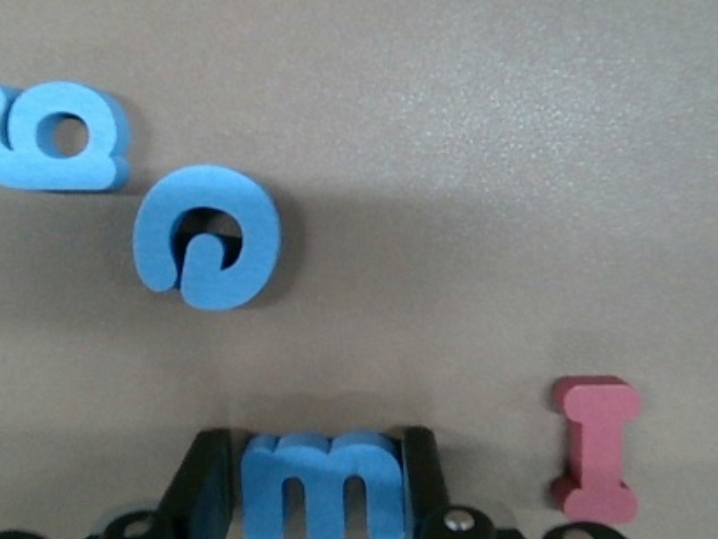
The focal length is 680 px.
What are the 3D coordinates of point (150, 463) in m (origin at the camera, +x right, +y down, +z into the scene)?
(-0.049, 0.045, 0.160)

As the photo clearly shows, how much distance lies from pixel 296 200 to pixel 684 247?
0.292ft

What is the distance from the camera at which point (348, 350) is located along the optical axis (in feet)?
0.513

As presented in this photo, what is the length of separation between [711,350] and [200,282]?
117 mm

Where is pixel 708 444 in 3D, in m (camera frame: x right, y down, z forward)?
(0.081, 0.041, 0.159)

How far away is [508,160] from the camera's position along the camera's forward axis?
0.494 feet

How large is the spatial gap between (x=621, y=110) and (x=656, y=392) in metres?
0.065

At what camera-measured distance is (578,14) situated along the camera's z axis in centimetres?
14.6

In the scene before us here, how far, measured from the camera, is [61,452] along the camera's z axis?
0.524 feet

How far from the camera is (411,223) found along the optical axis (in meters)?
0.153

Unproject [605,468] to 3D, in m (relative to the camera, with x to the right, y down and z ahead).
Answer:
(0.055, 0.044, 0.151)

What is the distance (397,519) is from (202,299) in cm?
6.4

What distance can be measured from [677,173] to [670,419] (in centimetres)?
5.7

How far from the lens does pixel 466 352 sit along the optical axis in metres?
0.156

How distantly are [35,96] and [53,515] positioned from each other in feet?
0.318

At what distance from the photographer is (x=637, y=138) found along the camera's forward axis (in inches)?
5.90

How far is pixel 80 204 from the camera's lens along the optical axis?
0.152 meters

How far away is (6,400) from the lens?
0.518ft
